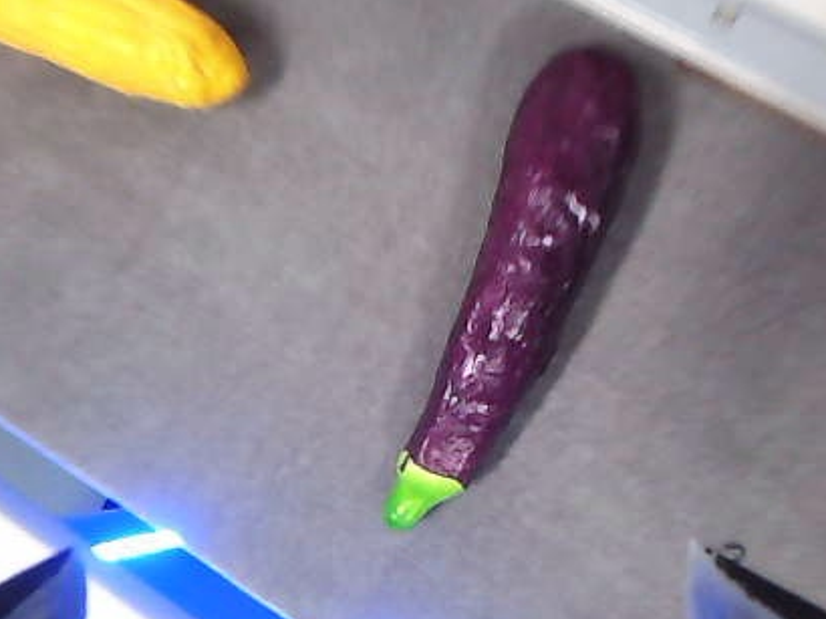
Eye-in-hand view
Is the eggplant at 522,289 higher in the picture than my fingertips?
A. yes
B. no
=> A. yes
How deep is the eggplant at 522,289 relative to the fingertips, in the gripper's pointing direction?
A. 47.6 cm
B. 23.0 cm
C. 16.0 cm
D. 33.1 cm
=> C. 16.0 cm
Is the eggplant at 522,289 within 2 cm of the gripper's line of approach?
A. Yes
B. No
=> B. No
